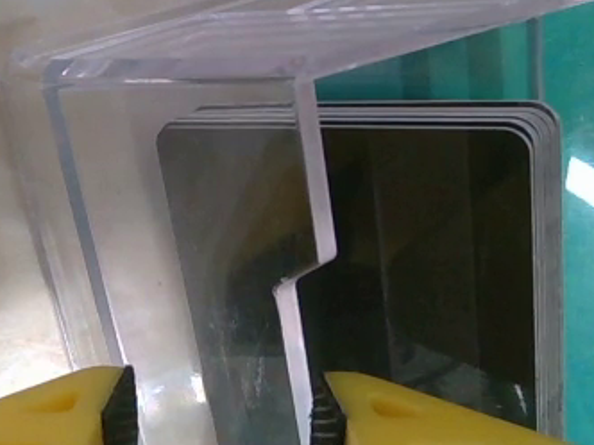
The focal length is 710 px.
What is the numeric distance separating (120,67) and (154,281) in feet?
0.12

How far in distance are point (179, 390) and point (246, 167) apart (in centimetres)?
5.0

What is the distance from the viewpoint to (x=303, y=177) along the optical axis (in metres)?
0.10

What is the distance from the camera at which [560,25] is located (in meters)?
0.10

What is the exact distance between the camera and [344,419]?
0.259 ft

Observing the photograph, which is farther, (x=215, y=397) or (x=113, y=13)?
(x=215, y=397)

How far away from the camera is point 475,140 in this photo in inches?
3.49

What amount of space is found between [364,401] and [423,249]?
0.076 feet

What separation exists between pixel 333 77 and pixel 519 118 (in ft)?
0.09

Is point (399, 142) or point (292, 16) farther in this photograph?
point (292, 16)

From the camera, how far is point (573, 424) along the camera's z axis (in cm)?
12.4

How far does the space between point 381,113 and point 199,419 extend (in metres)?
0.07

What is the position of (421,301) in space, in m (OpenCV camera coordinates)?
(0.017, 0.010, 0.099)

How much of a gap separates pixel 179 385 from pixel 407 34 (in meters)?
0.07

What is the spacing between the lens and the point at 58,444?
70mm

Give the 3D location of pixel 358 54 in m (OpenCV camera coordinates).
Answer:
(0.009, -0.024, 0.099)

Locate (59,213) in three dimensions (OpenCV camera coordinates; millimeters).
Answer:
(-37, -1, 107)

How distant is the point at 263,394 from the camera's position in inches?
4.61

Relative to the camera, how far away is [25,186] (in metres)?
0.10

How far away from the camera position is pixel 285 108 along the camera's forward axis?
0.322ft

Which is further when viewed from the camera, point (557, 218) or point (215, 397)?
point (215, 397)
